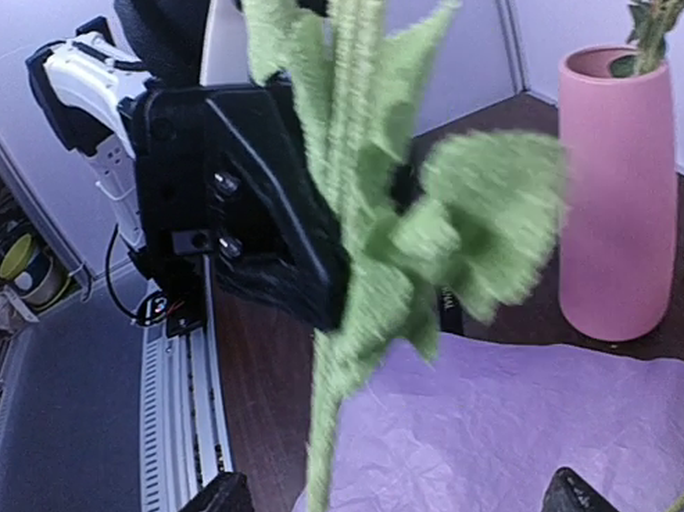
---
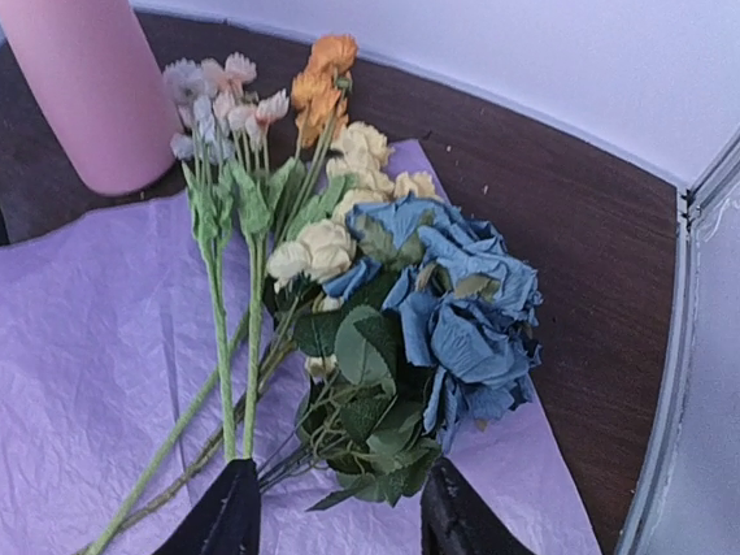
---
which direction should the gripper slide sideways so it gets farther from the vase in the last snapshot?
right

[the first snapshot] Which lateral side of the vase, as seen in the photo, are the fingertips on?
left

